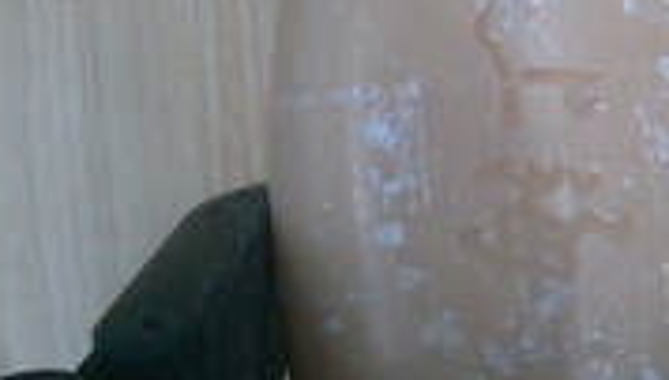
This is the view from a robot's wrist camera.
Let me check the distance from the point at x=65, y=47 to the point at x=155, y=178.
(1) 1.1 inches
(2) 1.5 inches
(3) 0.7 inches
(2)
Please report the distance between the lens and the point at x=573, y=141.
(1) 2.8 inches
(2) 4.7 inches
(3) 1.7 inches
(1)
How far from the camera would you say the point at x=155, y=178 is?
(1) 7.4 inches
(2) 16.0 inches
(1)
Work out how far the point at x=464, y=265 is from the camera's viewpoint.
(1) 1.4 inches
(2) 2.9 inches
(2)
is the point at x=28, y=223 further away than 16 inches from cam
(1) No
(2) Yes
(1)
